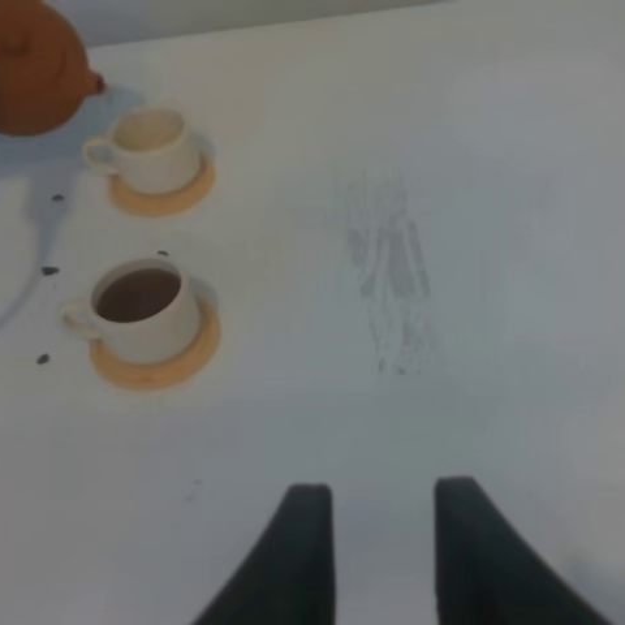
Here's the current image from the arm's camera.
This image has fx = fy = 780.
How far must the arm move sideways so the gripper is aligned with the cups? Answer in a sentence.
The left/right gap between the gripper fingers and the cups measures 11.4 cm to the left.

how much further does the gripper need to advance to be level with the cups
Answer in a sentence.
Counting only the direction the gripper points, the cups is ahead of the jaw tips by 29.6 cm.

